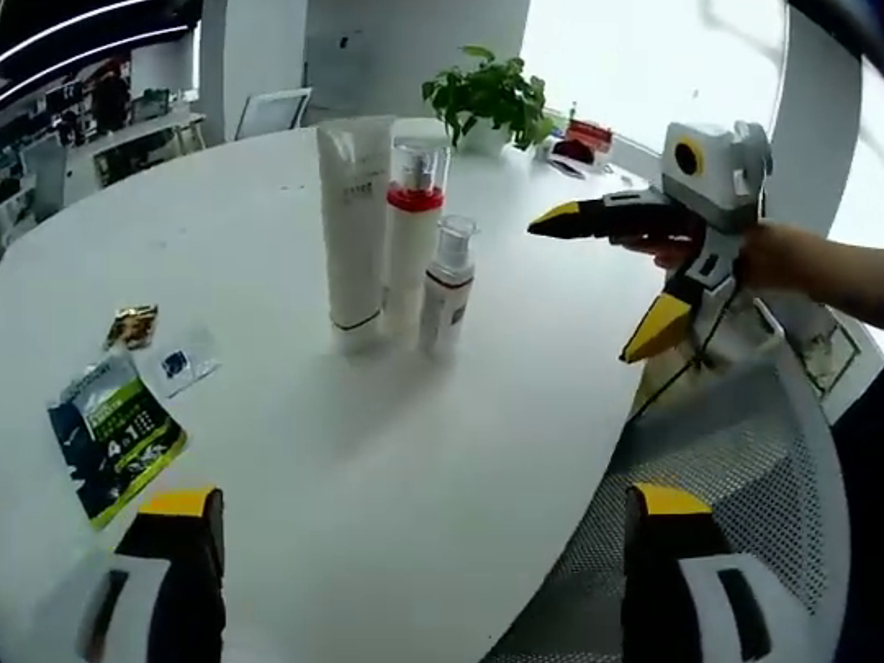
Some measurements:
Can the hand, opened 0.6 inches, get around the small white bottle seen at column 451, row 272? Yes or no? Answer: No.
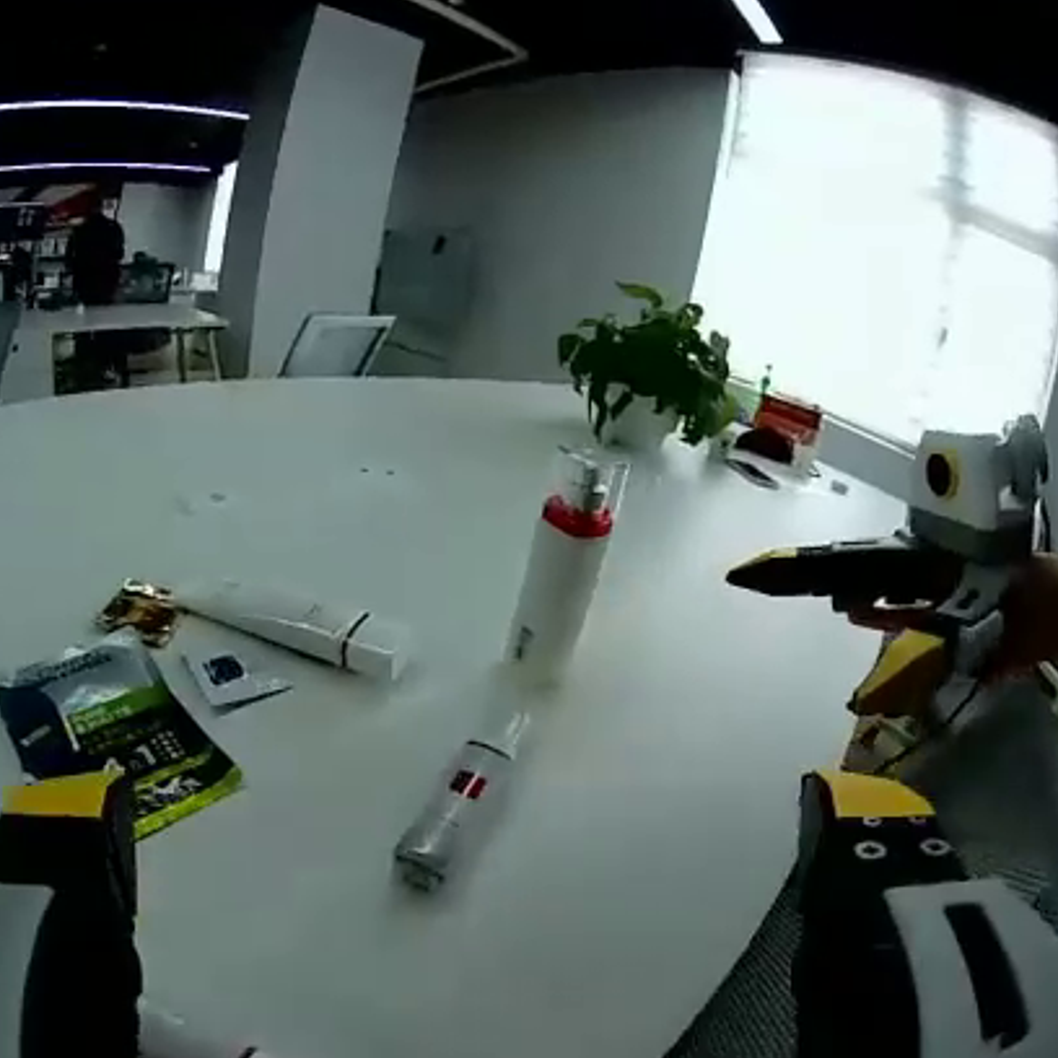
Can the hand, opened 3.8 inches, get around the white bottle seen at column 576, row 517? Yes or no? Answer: Yes.
